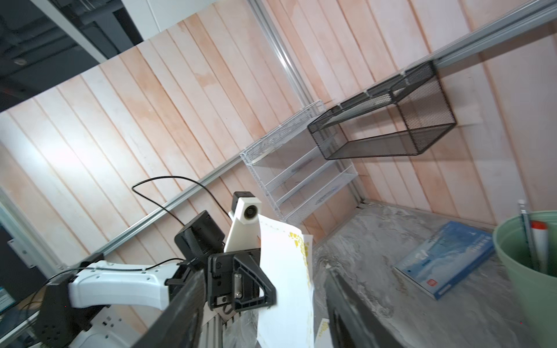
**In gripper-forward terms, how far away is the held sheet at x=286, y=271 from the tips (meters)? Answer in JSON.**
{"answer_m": 0.071}

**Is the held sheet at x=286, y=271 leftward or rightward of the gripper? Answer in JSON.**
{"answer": "right"}

